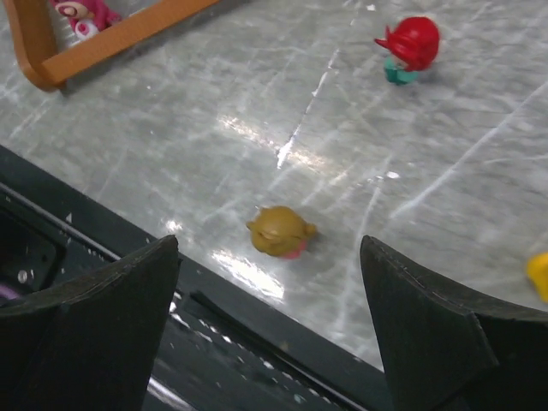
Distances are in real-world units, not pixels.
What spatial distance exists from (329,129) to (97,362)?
22.9 centimetres

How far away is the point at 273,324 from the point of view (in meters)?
0.265

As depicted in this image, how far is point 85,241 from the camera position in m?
0.310

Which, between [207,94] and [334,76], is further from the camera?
[207,94]

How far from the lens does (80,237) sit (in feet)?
1.024

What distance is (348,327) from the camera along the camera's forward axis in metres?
0.250

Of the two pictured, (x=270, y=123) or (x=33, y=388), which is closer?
(x=33, y=388)

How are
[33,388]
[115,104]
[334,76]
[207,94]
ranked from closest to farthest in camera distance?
[33,388], [334,76], [207,94], [115,104]

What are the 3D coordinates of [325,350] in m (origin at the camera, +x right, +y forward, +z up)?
(0.034, 0.254, -0.111)

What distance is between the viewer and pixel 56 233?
1.030 feet

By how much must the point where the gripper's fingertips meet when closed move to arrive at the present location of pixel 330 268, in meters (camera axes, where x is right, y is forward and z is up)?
(0.043, 0.109, -0.031)

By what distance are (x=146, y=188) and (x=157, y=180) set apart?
0.52 inches

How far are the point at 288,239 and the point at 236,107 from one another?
13.6cm

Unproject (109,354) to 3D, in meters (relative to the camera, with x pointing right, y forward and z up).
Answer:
(-0.047, 0.091, -0.041)

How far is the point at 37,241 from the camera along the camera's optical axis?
0.310 meters

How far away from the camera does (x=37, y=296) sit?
0.084m

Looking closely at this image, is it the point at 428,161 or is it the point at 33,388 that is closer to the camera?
the point at 33,388

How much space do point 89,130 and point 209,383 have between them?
10.09 inches

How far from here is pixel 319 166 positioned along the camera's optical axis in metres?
0.270

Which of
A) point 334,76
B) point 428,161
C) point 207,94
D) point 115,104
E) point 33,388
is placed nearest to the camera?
point 33,388

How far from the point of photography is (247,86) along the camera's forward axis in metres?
0.292

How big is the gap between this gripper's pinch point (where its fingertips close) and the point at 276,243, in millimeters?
68

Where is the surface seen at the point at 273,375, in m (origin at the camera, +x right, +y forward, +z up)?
(-0.005, 0.257, -0.132)

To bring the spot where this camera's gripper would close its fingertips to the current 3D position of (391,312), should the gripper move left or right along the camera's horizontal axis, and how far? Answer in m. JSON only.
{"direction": "right", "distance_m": 0.041}

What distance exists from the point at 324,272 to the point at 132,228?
176mm

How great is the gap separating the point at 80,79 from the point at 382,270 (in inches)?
13.88

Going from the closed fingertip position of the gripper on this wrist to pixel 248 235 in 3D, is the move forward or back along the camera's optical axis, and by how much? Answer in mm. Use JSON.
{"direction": "forward", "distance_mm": 126}
